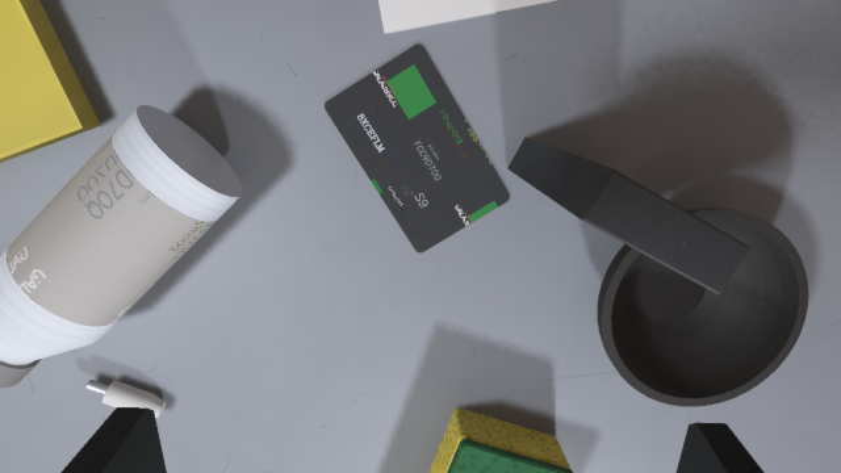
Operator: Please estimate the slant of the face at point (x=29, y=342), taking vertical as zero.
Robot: 56°.
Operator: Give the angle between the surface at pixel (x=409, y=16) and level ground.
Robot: 0°.
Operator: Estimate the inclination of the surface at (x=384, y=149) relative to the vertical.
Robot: 90°.
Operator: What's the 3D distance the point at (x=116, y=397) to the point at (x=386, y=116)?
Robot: 19 cm.
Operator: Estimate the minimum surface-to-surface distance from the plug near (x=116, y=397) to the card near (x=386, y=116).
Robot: 15 cm.
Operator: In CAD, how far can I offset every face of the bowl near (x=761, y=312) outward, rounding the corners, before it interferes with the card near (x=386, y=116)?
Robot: 6 cm.
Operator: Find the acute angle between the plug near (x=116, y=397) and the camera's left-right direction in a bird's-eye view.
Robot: 24°.
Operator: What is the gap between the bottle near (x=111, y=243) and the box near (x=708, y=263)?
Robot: 12 cm.
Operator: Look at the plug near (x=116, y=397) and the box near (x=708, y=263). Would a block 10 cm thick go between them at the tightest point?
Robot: Yes.
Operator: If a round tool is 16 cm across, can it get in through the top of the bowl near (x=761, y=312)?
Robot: No.
